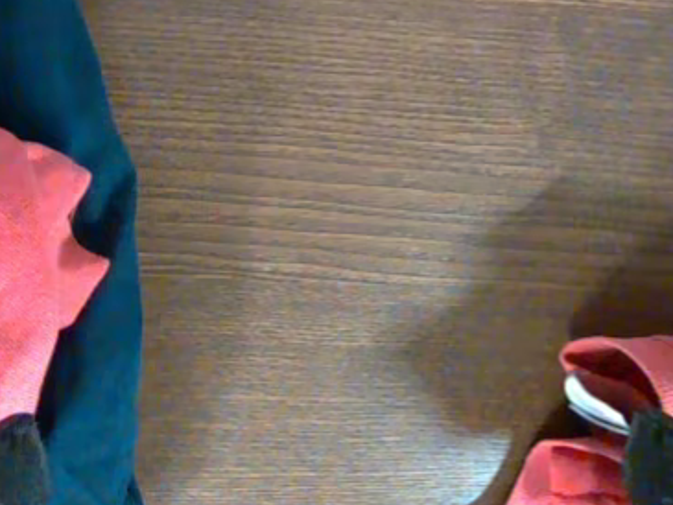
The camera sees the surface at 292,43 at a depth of 206 mm.
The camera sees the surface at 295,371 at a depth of 222 mm.
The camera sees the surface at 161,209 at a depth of 210 mm.
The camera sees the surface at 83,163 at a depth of 173 mm.
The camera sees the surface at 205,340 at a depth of 217 mm.
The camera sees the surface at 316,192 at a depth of 214 mm.
